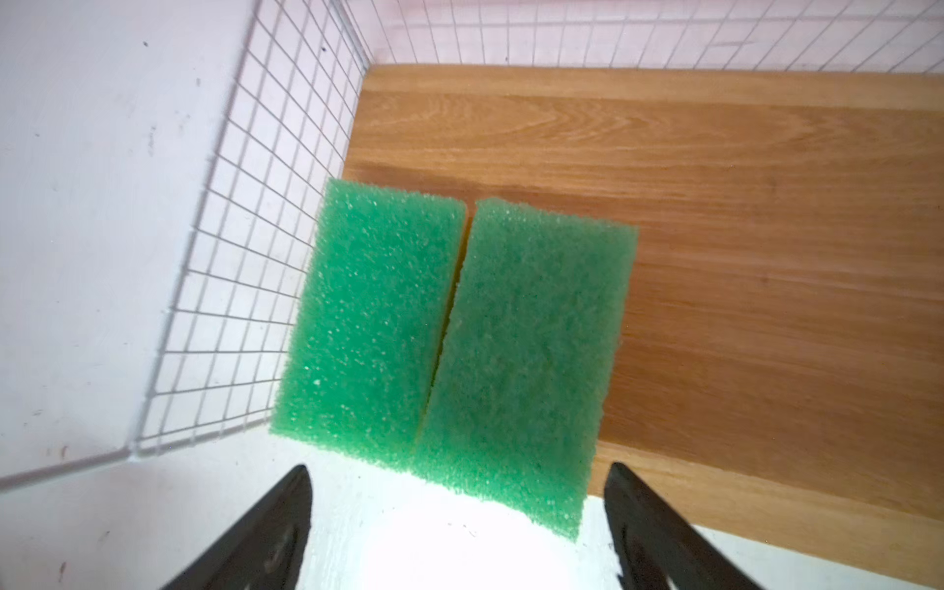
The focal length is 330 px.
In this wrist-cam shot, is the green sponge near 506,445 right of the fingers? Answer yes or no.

yes

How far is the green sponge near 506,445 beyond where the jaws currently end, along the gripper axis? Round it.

3 cm ahead.

